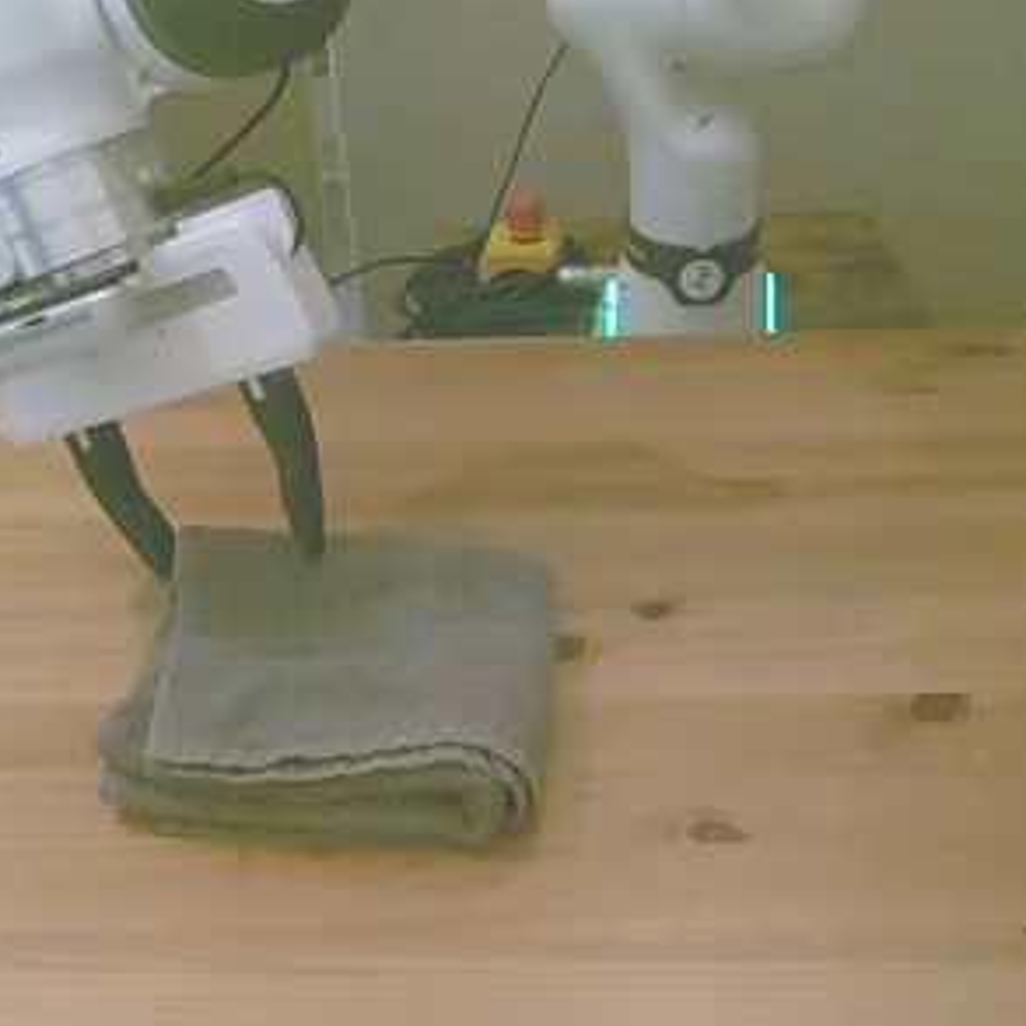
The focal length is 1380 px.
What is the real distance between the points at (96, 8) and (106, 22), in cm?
0.8
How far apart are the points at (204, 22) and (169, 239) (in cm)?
10.9
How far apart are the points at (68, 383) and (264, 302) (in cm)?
12.3
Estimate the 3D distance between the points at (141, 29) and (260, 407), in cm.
18.1
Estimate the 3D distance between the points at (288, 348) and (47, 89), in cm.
15.6
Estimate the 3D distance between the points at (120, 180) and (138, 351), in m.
0.08
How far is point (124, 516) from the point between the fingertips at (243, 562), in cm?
6.6
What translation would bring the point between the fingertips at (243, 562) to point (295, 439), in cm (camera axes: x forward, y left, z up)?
-3.6, -3.2, 6.4
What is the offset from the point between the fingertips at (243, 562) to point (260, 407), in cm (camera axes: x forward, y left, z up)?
-5.2, -1.8, 7.9
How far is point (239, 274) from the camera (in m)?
0.64
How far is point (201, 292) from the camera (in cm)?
64.9
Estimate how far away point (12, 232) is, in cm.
63.6
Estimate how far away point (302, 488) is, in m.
0.69
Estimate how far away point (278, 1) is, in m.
0.57
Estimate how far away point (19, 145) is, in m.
0.62
